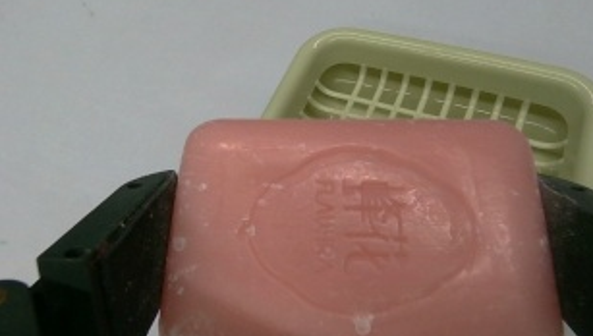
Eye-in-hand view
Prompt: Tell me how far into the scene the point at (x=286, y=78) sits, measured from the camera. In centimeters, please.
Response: Roughly 18.0 cm

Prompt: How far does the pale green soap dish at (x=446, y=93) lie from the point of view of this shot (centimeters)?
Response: Roughly 17.7 cm

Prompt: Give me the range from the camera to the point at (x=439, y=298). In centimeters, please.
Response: Roughly 7.5 cm

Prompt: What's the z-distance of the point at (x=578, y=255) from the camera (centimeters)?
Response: Roughly 7.4 cm

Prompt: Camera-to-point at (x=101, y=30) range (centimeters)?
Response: Roughly 27.0 cm

